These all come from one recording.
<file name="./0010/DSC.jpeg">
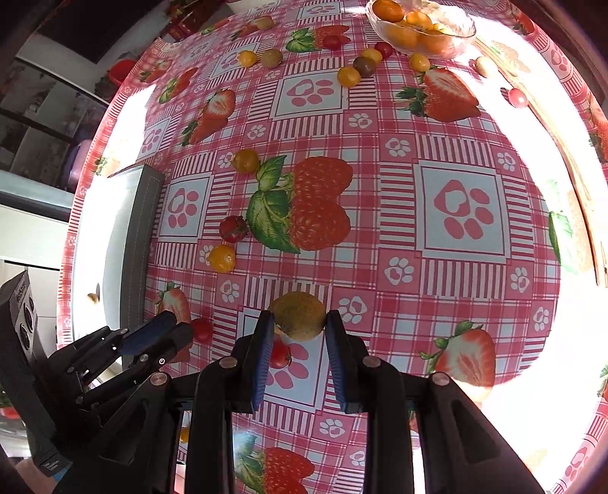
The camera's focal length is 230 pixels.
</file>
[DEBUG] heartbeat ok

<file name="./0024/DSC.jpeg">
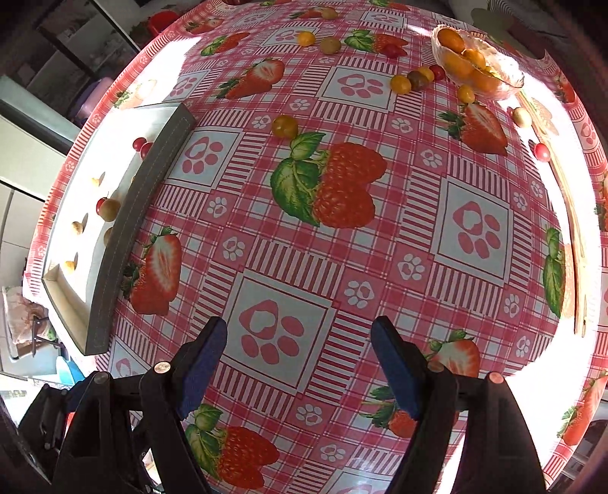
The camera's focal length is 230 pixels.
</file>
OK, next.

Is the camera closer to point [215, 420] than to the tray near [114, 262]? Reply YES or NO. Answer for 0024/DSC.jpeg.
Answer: YES
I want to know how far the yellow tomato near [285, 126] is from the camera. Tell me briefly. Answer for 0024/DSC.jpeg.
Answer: Seen from the camera, the yellow tomato near [285, 126] lies at a depth of 16.9 centimeters.
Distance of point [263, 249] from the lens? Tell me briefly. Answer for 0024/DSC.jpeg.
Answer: Along the camera's viewing axis, point [263, 249] is 16.8 centimeters out.
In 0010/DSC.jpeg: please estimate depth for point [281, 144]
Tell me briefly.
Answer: The camera is separated from point [281, 144] by 18.6 centimeters.
